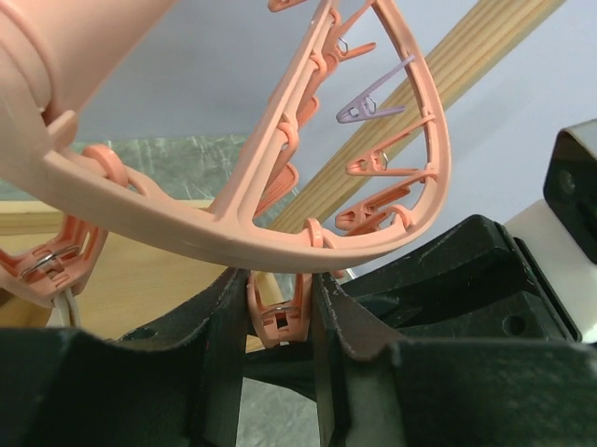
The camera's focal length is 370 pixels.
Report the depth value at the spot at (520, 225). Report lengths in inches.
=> 6.4 inches from the camera.
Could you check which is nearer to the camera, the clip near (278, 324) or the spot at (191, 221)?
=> The spot at (191, 221) is nearer.
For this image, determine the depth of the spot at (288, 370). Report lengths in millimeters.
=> It's about 153 millimeters away.
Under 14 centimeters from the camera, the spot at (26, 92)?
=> Yes
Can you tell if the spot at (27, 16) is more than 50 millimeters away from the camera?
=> Yes
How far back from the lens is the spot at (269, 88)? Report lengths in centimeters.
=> 72.7 centimeters from the camera.
